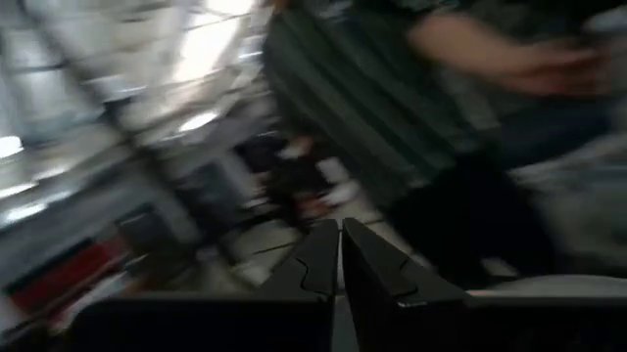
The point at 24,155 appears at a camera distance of 3116 mm.
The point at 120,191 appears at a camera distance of 3552 mm.
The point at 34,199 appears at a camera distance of 3268 mm.
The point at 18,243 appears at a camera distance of 3150 mm.
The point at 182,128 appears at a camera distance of 3558 mm.
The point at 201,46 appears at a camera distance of 3428 mm.
